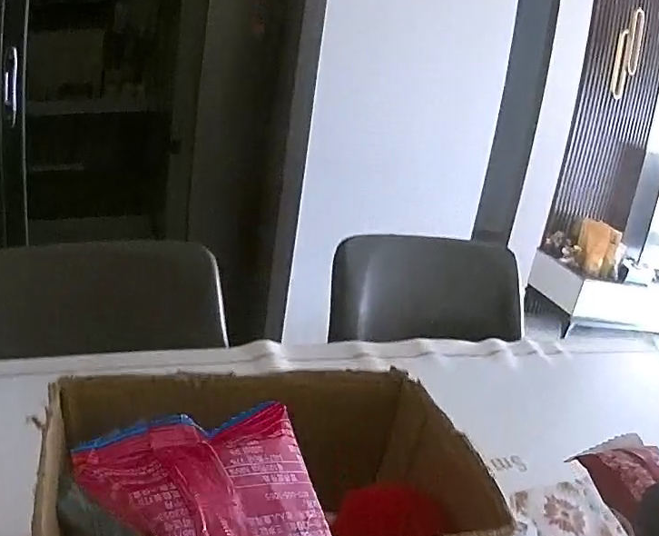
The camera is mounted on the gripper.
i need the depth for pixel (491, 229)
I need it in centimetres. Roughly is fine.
approximately 335 cm

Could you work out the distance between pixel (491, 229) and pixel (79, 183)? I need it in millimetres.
approximately 2432 mm

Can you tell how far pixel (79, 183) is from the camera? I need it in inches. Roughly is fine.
approximately 117 in

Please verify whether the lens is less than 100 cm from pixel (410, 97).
no

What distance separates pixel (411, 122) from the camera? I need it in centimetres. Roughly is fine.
approximately 156 cm

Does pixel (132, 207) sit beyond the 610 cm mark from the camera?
no

